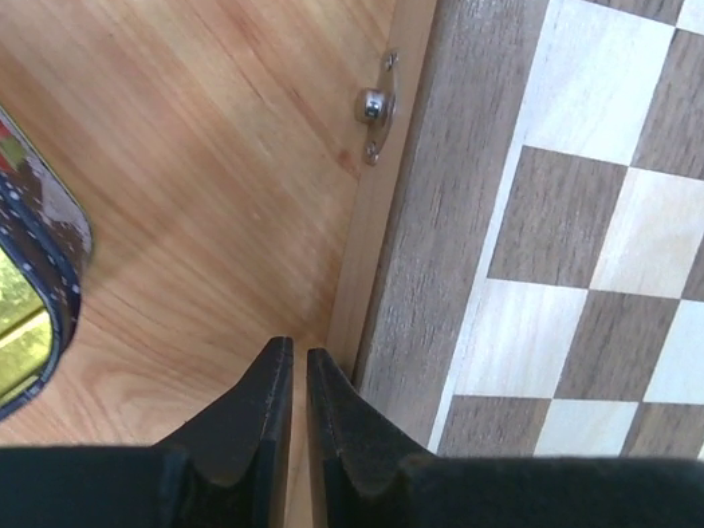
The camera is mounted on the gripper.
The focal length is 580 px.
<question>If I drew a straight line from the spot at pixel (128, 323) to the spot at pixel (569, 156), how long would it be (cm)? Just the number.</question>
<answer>11.2</answer>
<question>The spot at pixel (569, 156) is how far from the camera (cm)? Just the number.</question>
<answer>13.7</answer>
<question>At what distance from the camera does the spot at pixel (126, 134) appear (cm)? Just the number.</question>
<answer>12.7</answer>
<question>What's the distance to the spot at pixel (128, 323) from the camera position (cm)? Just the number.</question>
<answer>13.9</answer>
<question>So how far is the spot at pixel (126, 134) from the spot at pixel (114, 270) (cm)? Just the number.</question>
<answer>3.2</answer>
